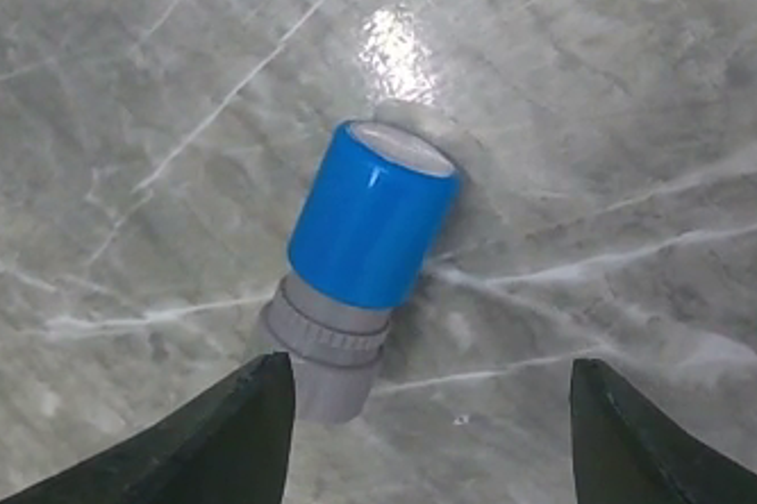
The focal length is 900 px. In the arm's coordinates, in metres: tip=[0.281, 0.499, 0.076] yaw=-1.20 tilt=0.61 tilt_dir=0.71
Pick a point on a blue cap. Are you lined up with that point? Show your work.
Blue cap: pixel (383, 191)
Where the gripper would land if it went straight down: (492, 275)
Offset right in the picture ≈ -0.016 m
Offset up in the picture ≈ 0.025 m
Picture right, in the arm's axes = (cos(yaw), sin(yaw)) = (cos(-1.20), sin(-1.20)) = (0.362, -0.932)
Picture up, in the arm's axes = (-sin(yaw), cos(yaw)) = (0.932, 0.362)
Move = offset right × picture right + offset up × picture up = -0.016 × (0.362, -0.932) + 0.025 × (0.932, 0.362) = (0.018, 0.024) m
Target = tip + move = (0.281, 0.499) + (0.018, 0.024) = (0.299, 0.523) m
Distance to move = √(0.018² + 0.024²) = 0.030 m
Lined up (within 0.02 m)? 0.030 ≥ 0.02, so no
